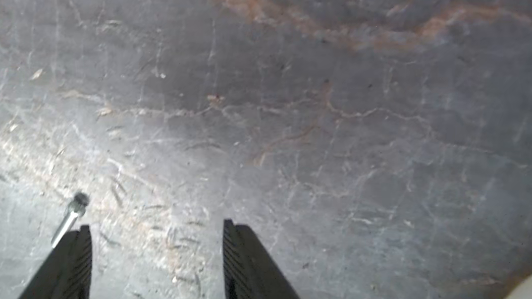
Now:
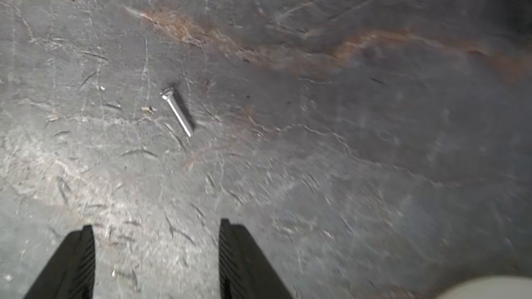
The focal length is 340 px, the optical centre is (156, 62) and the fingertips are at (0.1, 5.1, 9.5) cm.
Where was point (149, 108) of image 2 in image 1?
[216, 97]
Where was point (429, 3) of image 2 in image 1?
out of view
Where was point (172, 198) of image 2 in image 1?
[241, 194]
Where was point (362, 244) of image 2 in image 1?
[443, 231]
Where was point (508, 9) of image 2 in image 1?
out of view
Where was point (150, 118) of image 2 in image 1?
[217, 107]
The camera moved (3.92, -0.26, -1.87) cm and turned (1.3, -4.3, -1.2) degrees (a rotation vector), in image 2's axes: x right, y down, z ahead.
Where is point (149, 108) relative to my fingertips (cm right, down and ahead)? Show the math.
Match in image 1: (216, 97)
Lens distortion: small
Corrected for the turn = (216, 97) rotated by (-1.3, 4.3, 1.2) degrees = (242, 107)
Disparity in x = 242 - 149 = 93 px
Pixels from centre = 242 - 156 = 86 px
Depth = (focal length × move right - pixels from centre × move ahead) / disparity = (340 × 3.92 - 86 × (-1.87)) / 93 = (1332.8 - (-160.82)) / 93 = 1493.62 / 93 = 16.1 cm
Right of the camera ≈ -0.3 cm
Down from the camera ≈ 2.0 cm
From the fingertips = (right, down, depth) - fingertips = (-0.3, 2.0, 16.1) - (0.1, 5.1, 9.5) = (-0.4, -3.1, 6.6) cm
Would the fingertips close on that exact spot? no
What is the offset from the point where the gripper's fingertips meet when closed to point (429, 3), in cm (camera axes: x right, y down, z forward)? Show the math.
Match in image 1: out of view, so can't triangulate
Depth ≈ 14.0 cm
Right of the camera = (x - centre x) × depth / focal length = (429 - 156) × 14.0 / 340 = 11.2 cm
Down from the camera = (y - centre y) × depth / focal length = (3 - 62) × 14.0 / 340 = -2.4 cm
From the fingertips = (right, down, depth) - fingertips = (11.2, -2.4, 14.0) - (0.1, 5.1, 9.5) = (11.1, -7.5, 4.5) cm
Would the fingertips close on that exact spot? no
